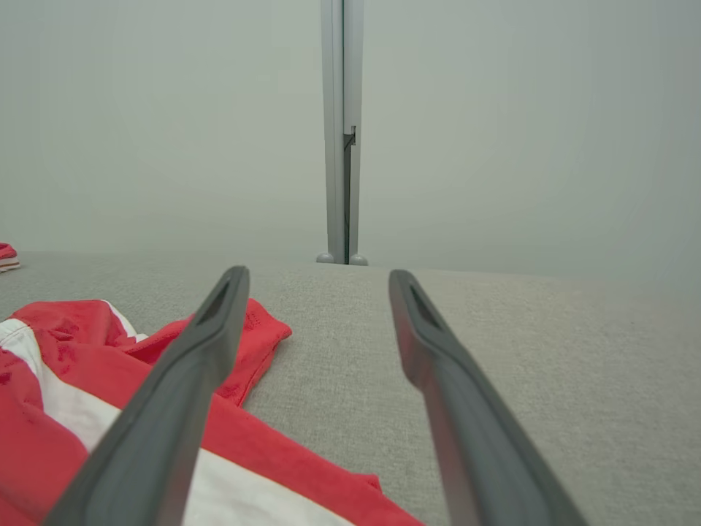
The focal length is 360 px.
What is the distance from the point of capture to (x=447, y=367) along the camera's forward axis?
0.249 ft

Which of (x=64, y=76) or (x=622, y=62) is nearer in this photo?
(x=622, y=62)

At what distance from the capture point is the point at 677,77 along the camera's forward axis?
554 millimetres

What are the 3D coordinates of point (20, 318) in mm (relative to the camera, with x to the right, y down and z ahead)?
(-274, 46, 270)

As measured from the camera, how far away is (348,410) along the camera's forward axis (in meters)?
0.244

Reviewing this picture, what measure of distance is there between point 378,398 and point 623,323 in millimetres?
263

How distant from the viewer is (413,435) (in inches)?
9.01

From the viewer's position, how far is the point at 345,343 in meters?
0.306

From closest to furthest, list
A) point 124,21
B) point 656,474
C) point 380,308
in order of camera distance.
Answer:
1. point 656,474
2. point 380,308
3. point 124,21

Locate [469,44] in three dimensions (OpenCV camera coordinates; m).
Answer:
(0.189, -0.346, 0.570)

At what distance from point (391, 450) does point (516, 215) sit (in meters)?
0.576

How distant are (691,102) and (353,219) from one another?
57.4cm

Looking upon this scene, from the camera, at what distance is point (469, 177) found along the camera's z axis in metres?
0.660

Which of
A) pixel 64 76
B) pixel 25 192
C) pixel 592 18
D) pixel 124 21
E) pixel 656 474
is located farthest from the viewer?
pixel 25 192

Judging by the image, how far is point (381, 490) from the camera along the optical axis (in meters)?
0.198

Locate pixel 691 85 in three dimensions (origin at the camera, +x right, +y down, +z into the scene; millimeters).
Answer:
(527, -274, 555)

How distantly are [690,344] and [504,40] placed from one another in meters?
0.485

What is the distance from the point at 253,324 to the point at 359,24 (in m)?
0.534

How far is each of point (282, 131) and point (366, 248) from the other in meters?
0.284

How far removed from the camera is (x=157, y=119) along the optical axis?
0.678 metres

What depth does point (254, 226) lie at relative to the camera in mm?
754

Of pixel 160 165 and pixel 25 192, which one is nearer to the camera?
pixel 160 165

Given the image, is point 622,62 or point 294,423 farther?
point 622,62
